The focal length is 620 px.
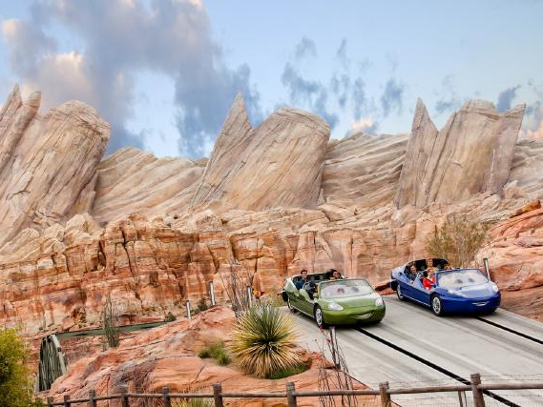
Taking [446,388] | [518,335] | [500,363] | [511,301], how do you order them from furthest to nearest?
[511,301] → [518,335] → [500,363] → [446,388]

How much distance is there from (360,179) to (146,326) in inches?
1415

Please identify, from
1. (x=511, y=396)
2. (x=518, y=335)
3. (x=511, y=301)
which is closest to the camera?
(x=511, y=396)

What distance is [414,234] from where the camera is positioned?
48620 millimetres

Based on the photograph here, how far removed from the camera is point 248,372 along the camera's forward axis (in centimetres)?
1338

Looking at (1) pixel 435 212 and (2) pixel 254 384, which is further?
(1) pixel 435 212

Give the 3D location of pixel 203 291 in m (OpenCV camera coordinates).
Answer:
(-5.82, 7.54, 53.52)

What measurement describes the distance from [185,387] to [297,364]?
2409mm

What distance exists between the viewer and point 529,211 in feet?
82.2

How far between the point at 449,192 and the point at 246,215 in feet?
59.6

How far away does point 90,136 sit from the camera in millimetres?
63676

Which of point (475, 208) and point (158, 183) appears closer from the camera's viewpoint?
point (475, 208)

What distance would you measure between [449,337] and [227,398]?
18.9ft

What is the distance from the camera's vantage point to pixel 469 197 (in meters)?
53.5

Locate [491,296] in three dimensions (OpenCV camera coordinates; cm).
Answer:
(588, 250, 1664)

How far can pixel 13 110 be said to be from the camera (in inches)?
2554

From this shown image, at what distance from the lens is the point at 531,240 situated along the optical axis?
20348mm

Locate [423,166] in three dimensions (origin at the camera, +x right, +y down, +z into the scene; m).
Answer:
(13.87, -3.40, 56.97)

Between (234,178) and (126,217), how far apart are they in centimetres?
1169

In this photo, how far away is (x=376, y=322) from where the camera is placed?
16.8 meters

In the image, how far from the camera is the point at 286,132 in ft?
204

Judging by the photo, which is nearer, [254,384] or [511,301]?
[254,384]

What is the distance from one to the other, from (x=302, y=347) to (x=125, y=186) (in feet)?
187
